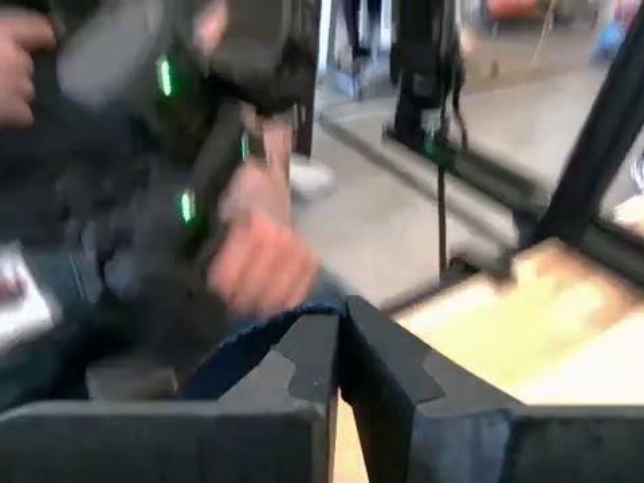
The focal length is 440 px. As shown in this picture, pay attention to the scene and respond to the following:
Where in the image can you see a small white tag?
(2,287)

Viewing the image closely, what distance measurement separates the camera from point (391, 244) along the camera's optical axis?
73.87 inches

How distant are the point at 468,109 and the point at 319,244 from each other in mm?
1978

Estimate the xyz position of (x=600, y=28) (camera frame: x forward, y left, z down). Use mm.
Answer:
(4205, -2609, -1998)

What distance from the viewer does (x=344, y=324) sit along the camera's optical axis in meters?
0.09

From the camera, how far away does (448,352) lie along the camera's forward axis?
0.35 metres

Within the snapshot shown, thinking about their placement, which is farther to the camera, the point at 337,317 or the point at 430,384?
the point at 337,317

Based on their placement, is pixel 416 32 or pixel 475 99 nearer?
pixel 416 32

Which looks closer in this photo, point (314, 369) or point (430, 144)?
point (314, 369)

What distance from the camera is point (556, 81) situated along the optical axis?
12.215 ft

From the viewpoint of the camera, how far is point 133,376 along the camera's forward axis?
0.810 feet

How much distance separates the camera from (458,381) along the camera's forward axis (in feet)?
0.21

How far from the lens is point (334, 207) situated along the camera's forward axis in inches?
82.35

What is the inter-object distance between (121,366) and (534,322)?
0.33 meters

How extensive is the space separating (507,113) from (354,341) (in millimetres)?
3457

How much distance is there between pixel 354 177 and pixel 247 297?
6.785ft

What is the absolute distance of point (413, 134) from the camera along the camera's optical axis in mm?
631

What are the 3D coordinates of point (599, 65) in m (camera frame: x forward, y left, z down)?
(4.021, -2.482, -1.585)
